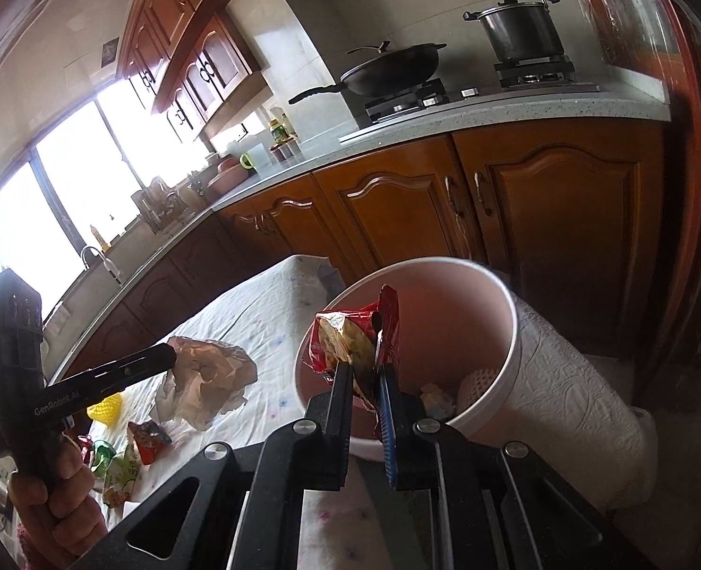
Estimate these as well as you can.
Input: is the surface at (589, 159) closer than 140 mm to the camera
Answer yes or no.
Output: no
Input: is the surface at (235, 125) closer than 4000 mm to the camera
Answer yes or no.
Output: yes
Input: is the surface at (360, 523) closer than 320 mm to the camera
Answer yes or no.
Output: yes
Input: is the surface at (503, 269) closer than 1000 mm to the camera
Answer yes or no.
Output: yes
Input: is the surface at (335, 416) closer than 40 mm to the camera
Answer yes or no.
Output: no
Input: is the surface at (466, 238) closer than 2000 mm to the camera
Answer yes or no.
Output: yes
